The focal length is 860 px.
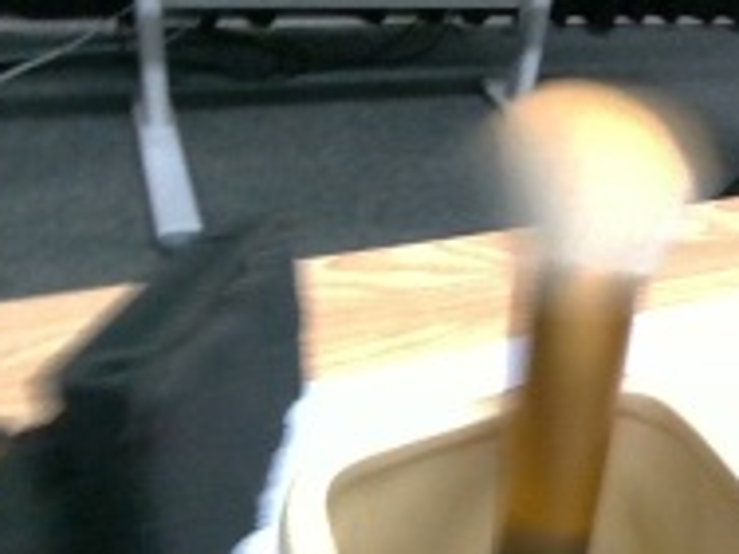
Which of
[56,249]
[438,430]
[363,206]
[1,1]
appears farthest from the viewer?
[1,1]

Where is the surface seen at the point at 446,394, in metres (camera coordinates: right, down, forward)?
(0.029, 0.043, 0.315)

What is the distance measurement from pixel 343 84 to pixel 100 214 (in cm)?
66.4

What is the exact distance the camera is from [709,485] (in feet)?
0.500

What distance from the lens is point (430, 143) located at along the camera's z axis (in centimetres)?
173.8

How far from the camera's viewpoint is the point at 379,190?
5.195ft

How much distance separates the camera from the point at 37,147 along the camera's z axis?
1.622 metres

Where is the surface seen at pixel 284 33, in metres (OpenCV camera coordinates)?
(-0.193, -0.583, 2.083)

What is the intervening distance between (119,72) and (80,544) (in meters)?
1.915

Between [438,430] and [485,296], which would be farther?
[485,296]

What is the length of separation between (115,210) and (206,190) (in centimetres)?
14.9

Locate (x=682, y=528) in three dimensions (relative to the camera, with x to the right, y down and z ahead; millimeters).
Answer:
(62, 50, 163)

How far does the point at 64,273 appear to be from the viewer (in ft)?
4.457

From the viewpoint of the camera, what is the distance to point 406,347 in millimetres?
356

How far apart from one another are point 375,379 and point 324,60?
5.811ft

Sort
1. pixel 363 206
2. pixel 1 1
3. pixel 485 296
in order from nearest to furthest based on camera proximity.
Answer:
pixel 485 296, pixel 363 206, pixel 1 1

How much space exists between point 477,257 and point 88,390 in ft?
1.173

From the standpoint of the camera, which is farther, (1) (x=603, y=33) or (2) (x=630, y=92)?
(1) (x=603, y=33)

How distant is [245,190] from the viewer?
1.556 metres

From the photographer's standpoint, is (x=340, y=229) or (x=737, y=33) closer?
(x=340, y=229)

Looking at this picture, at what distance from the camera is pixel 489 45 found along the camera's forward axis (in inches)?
85.13

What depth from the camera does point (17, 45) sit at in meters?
1.932

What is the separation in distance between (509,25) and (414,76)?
1.501ft
